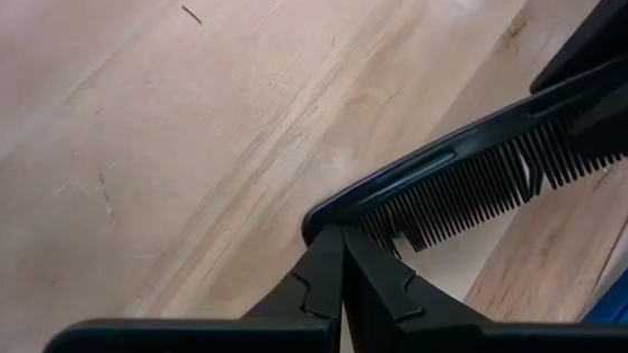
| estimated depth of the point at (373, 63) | 0.10m. |
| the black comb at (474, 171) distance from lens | 0.09m. |
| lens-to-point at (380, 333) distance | 0.07m. |
